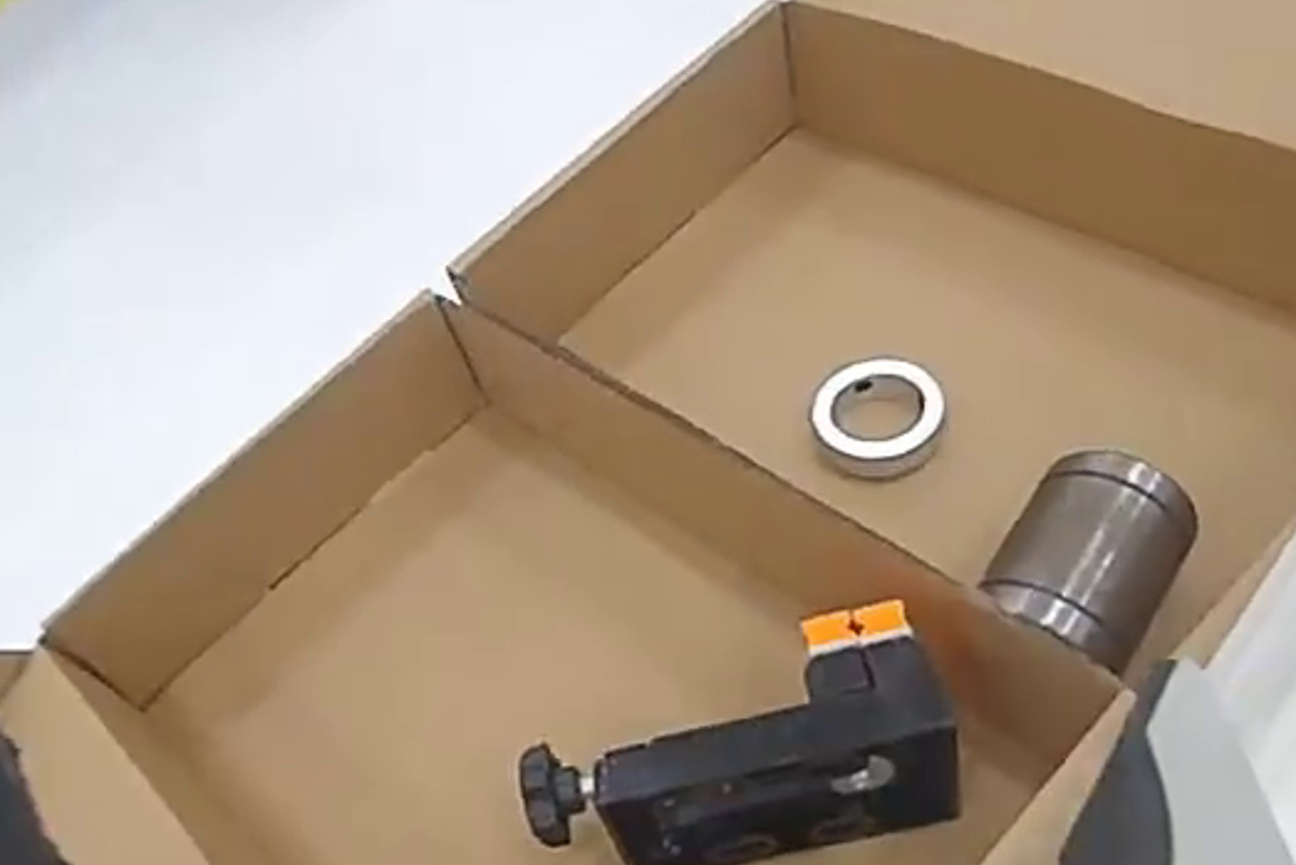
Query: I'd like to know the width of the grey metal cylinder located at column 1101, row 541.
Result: 4.8cm
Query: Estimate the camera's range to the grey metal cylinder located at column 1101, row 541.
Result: 35.8cm
